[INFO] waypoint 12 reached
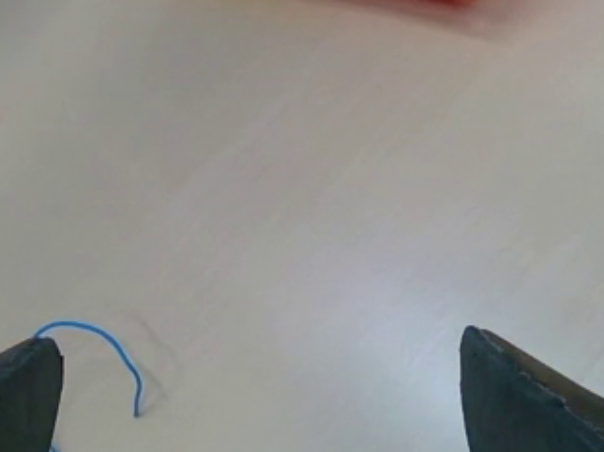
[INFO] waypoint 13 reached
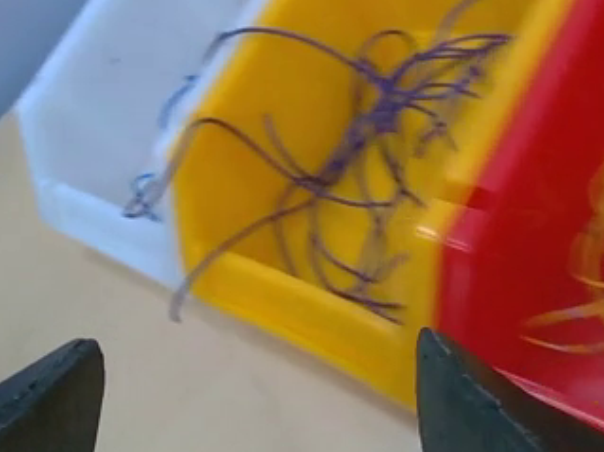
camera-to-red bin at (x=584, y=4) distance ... 234 millimetres
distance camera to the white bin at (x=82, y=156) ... 387 millimetres
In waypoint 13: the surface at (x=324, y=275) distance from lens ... 322 millimetres
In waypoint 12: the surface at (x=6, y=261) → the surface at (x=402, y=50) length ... 235 millimetres
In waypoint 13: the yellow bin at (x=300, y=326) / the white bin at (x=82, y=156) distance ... 175 millimetres
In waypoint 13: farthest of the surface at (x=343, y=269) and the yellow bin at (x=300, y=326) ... the surface at (x=343, y=269)
